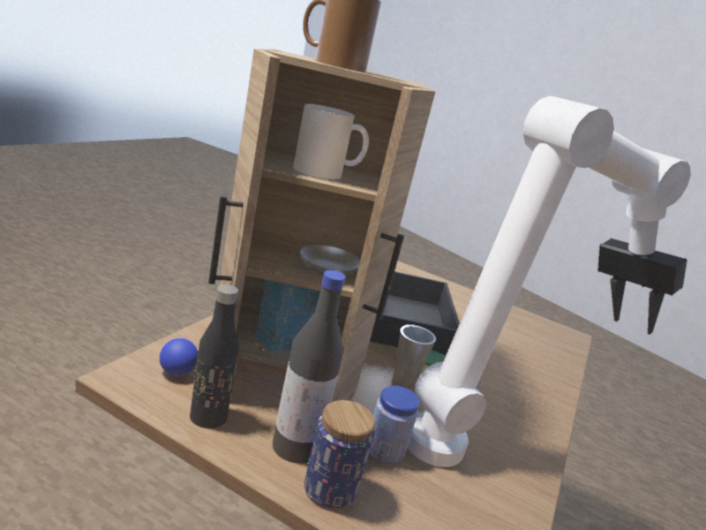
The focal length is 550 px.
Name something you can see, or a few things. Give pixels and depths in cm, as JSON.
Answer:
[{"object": "bin", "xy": [420, 307], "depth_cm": 145.9}, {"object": "mug", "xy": [326, 141], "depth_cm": 92.2}, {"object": "bowl", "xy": [329, 259], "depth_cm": 109.0}, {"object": "ball", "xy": [178, 357], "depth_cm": 93.1}]

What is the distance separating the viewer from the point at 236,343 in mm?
834

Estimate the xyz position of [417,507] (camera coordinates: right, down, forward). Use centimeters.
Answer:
(9.5, 35.7, 80.7)

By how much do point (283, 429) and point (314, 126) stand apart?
1.603ft

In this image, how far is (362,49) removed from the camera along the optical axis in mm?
859

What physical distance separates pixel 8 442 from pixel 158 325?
3.084ft

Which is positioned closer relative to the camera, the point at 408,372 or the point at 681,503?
the point at 408,372

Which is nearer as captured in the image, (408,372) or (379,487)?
(379,487)

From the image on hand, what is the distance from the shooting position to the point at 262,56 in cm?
76.9

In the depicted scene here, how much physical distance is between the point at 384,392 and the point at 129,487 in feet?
4.309

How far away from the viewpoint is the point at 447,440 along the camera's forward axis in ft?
2.967

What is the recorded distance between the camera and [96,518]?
1655 mm

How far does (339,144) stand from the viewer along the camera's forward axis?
93.3 cm

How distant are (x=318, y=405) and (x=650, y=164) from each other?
25.21 inches

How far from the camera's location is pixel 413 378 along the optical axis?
1.084 metres

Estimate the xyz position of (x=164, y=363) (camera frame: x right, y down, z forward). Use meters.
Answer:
(-0.321, 0.168, 0.935)

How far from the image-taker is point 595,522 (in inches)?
83.18

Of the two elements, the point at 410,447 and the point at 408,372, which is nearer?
the point at 410,447
